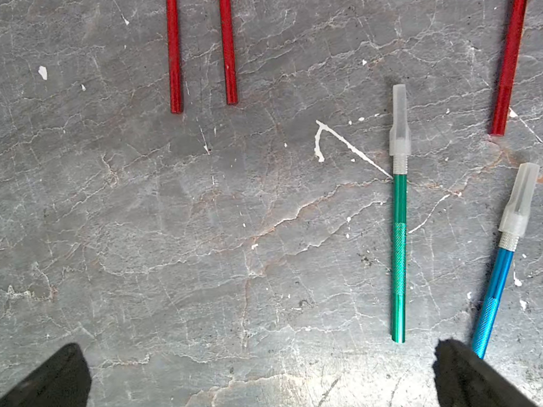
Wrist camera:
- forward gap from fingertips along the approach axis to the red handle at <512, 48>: 0.155 m.
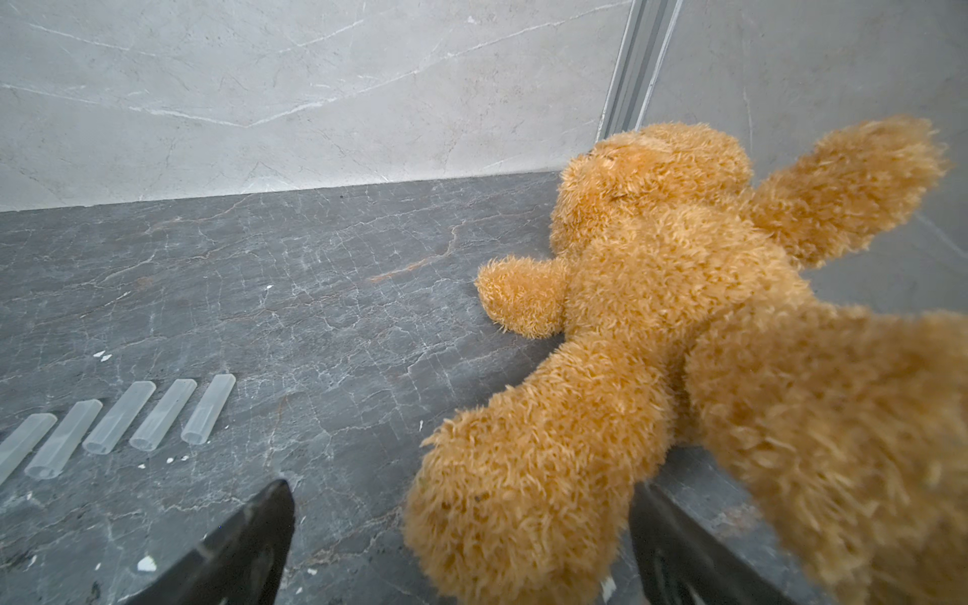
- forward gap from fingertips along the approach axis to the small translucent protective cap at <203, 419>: 0.078 m.
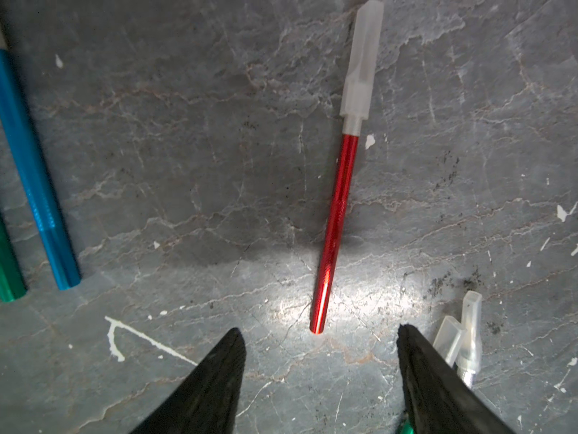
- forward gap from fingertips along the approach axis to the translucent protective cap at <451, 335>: 0.024 m.
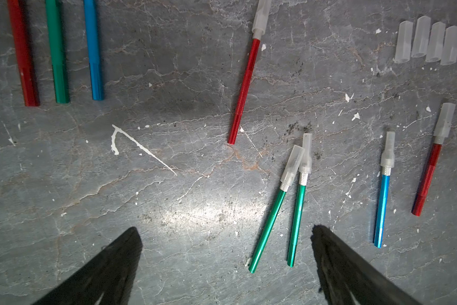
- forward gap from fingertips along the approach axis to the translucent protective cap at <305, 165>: 0.095 m.
